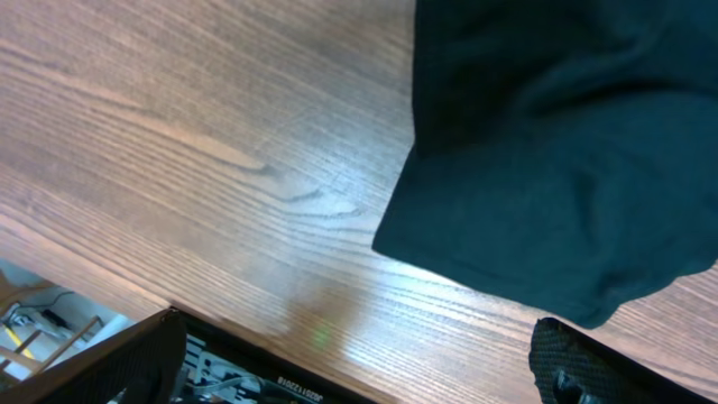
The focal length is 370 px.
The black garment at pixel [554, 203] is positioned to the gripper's right.
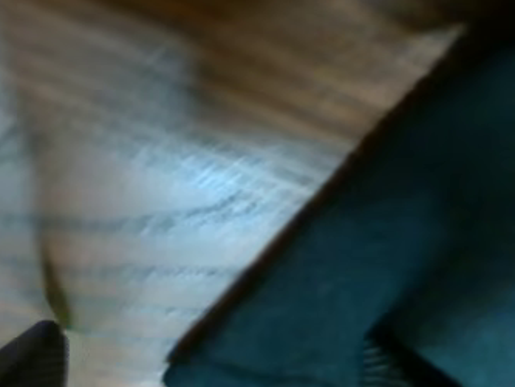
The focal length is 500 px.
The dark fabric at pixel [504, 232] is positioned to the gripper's right.
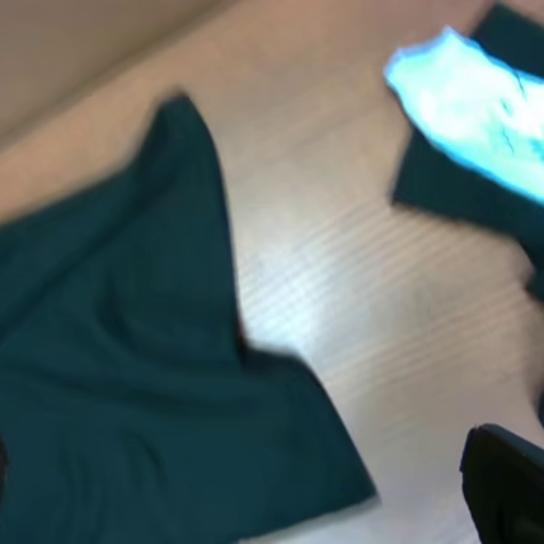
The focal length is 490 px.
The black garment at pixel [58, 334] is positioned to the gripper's left.
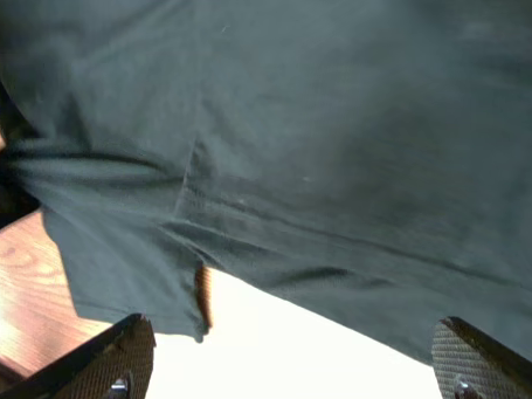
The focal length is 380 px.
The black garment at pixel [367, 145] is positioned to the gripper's right.
